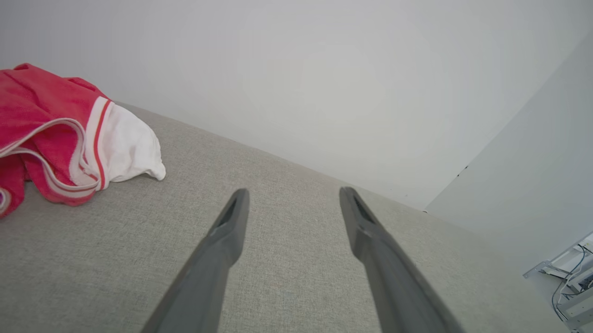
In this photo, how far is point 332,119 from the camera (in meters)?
0.594

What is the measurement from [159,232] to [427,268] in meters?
0.373

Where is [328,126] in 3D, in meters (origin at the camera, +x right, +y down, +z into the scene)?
(0.087, -0.089, 0.600)

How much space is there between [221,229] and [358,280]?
0.247 meters

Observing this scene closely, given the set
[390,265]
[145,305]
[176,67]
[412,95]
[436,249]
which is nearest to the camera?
[390,265]

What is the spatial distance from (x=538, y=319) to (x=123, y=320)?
620mm

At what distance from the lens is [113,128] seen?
26.3cm

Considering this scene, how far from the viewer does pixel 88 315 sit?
0.497ft

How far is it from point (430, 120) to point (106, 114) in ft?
2.346

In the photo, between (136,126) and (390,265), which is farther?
(136,126)

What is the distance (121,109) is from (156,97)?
0.242 meters

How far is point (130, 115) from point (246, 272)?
0.254 metres

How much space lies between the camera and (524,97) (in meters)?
0.627

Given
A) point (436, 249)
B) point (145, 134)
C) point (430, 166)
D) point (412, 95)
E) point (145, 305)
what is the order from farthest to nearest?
point (430, 166), point (412, 95), point (436, 249), point (145, 134), point (145, 305)

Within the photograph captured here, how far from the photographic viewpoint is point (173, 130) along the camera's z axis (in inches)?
15.27

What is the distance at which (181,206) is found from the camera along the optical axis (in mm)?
254

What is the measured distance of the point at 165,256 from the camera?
0.668 ft

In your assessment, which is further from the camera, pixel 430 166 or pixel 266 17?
pixel 430 166

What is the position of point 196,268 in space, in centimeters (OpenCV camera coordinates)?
(-2.8, 3.2, 6.5)

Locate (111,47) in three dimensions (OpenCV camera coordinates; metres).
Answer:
(-0.378, -0.231, 0.448)

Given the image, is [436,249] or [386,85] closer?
[436,249]

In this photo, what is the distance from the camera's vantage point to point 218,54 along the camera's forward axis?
482 millimetres

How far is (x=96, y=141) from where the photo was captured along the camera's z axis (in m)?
0.235
